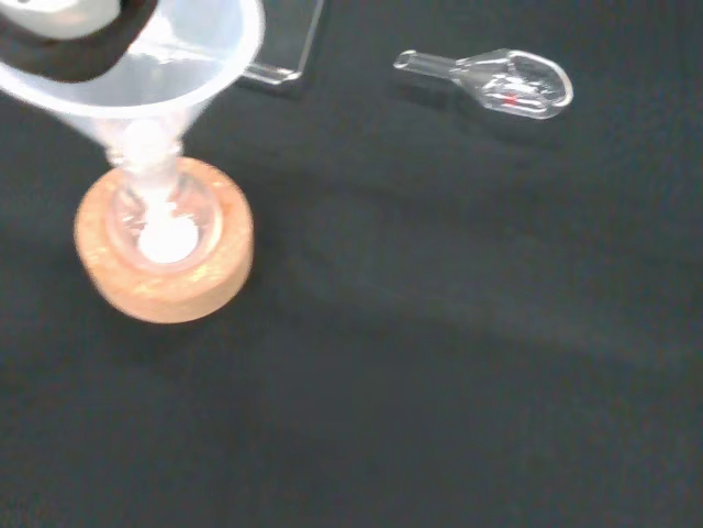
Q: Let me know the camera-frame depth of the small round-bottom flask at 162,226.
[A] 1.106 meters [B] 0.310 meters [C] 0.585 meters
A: [B]
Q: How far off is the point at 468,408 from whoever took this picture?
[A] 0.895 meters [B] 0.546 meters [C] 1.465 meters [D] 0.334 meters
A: [D]
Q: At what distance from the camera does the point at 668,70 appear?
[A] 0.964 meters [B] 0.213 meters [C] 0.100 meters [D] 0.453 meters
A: [D]
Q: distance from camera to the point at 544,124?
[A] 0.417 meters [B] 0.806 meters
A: [A]
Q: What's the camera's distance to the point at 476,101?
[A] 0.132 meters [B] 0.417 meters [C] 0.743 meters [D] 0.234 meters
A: [B]
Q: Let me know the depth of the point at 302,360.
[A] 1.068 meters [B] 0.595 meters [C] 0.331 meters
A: [C]
